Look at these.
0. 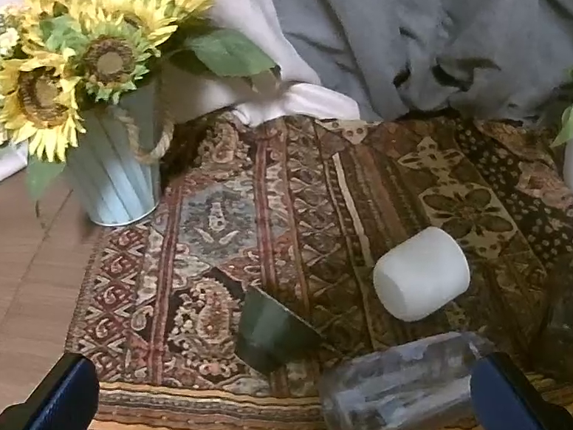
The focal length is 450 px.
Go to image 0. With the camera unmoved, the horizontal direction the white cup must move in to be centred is left.
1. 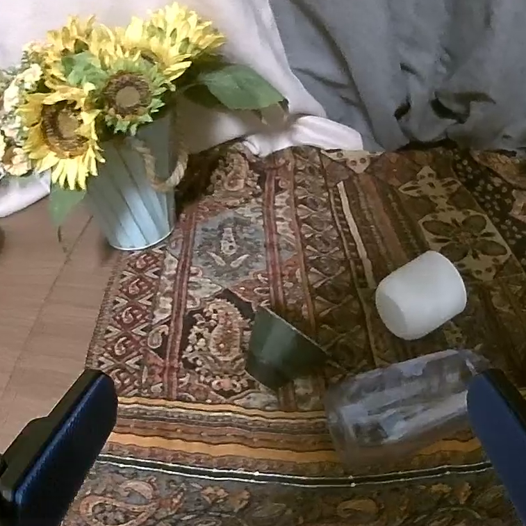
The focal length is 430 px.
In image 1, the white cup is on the right.
